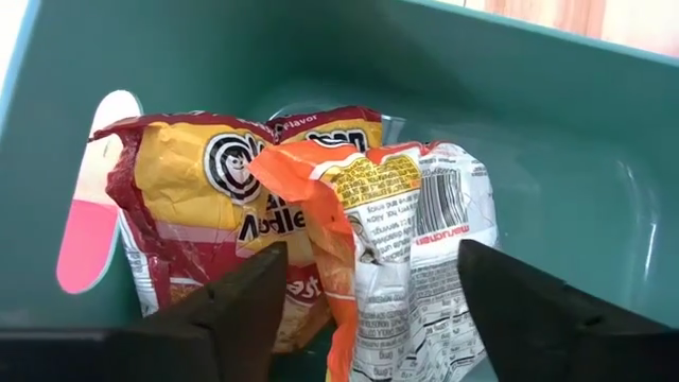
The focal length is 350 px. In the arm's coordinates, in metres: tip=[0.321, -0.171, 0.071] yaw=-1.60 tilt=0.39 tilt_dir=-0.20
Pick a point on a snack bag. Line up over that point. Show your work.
Snack bag: pixel (395, 201)
Where the gripper would land: (374, 254)
Offset right in the image ≈ 0.004 m
Offset up in the image ≈ 0.017 m
Image right, in the arm's axes = (cos(yaw), sin(yaw)) = (cos(-1.60), sin(-1.60)) = (-0.029, -1.000)
Image up, in the arm's axes = (-sin(yaw), cos(yaw)) = (1.000, -0.029)
Move = offset right × image right + offset up × image up = 0.004 × (-0.029, -1.000) + 0.017 × (1.000, -0.029) = (0.017, -0.004) m
Goal = tip + move = (0.321, -0.171) + (0.017, -0.004) = (0.338, -0.175) m
Length of the move = √(0.017² + (-0.004)²) = 0.017 m
Already lined up (within 0.02 m)? 0.017 < 0.02, so yes
